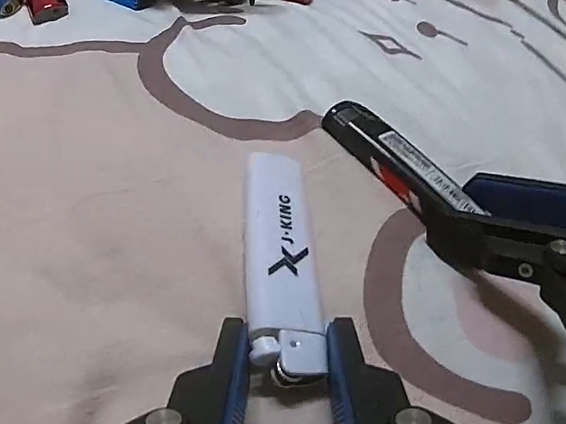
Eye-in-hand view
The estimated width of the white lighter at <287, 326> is 0.019m.
